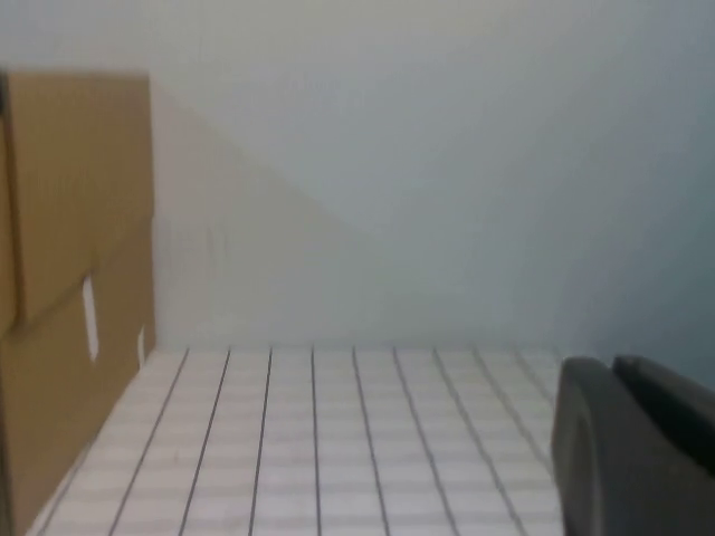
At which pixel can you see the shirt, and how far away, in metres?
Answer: I don't see the shirt anywhere in the frame.
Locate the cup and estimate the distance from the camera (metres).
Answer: I can't find the cup in this picture.
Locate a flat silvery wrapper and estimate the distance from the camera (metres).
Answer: There isn't a flat silvery wrapper in this view.
